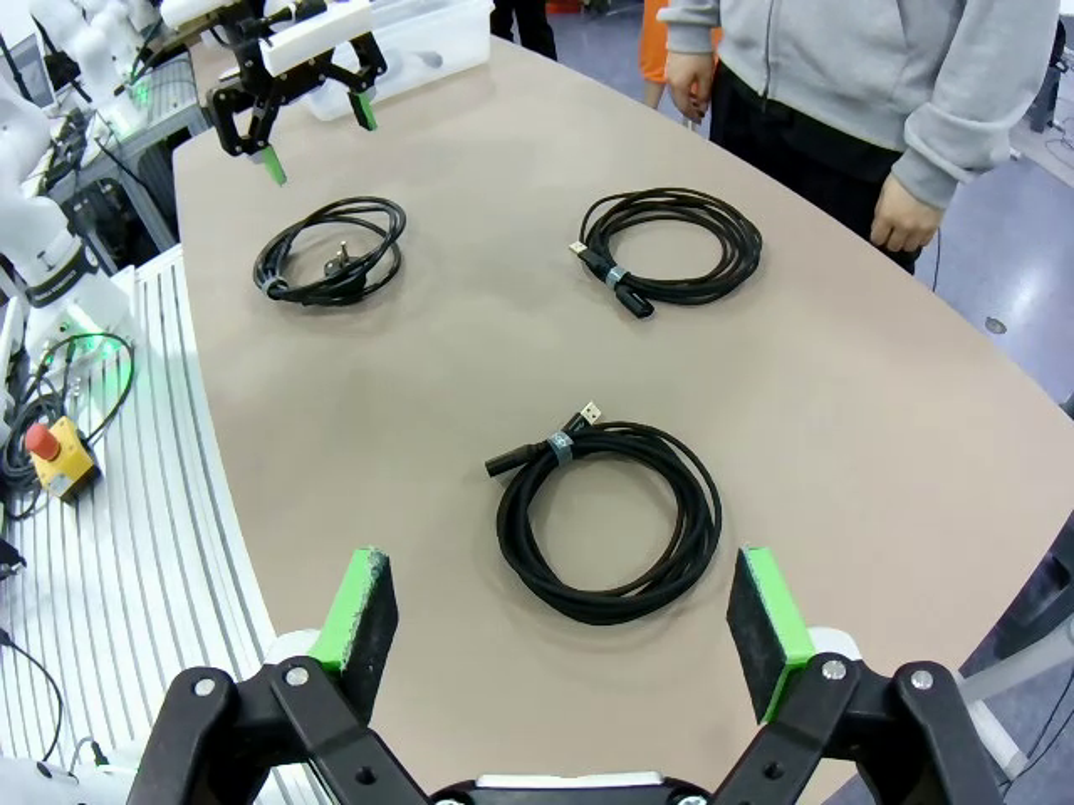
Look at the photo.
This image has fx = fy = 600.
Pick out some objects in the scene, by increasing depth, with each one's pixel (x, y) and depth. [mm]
1. coiled black cable: [695, 535], 346 mm
2. coiled black cable: [346, 282], 506 mm
3. coiled black cable: [740, 238], 507 mm
4. red emergency stop button: [39, 440], 549 mm
5. clear plastic bin: [422, 42], 745 mm

